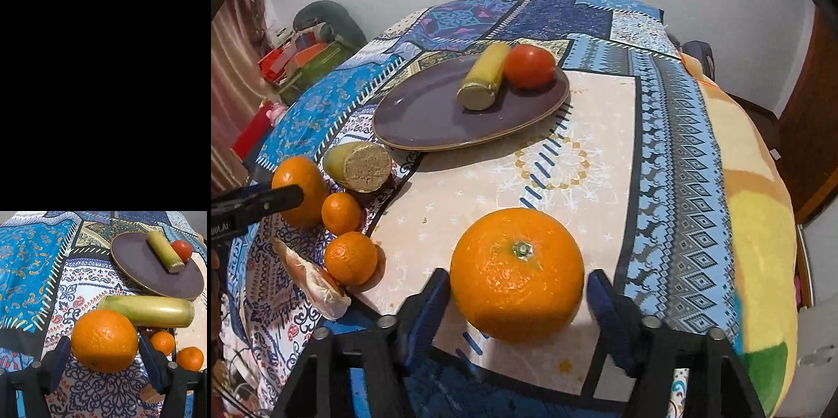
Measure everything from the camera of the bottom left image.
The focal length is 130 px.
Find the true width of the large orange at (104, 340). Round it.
roughly 5 centimeters
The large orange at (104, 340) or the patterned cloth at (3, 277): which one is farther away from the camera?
The patterned cloth is farther.
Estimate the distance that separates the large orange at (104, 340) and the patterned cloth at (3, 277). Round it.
Roughly 19 centimeters.
